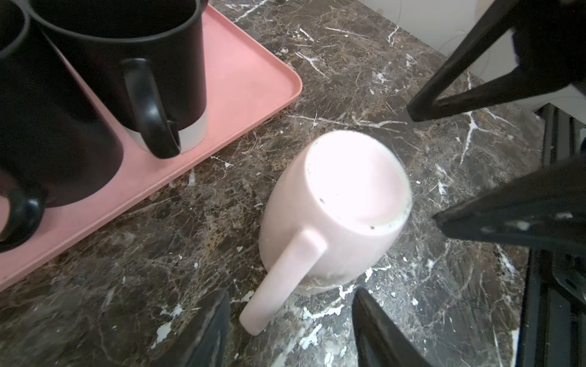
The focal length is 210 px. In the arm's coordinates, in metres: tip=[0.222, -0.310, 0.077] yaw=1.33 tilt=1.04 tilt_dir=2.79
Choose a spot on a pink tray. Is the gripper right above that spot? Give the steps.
Pink tray: pixel (254, 79)
Spot straight below the gripper: (288, 302)
Error right in the image ~ -0.034 m
Error up in the image ~ 0.243 m
Image right, in the arm's axes = (cos(yaw), sin(yaw)) = (cos(1.33), sin(1.33)) = (0.238, 0.971)
Image up, in the arm's axes = (-sin(yaw), cos(yaw)) = (-0.971, 0.238)
Move = error right * image right + error up * image up = -0.034 * (0.238, 0.971) + 0.243 * (-0.971, 0.238) = (-0.244, 0.025) m
New position = tip + move = (0.222, -0.310) + (-0.244, 0.025) = (-0.022, -0.285) m
Length of the move = sqrt((-0.244)**2 + 0.025**2) = 0.245 m
Lined up (within 0.02 m)? 0.245 >= 0.02, so no
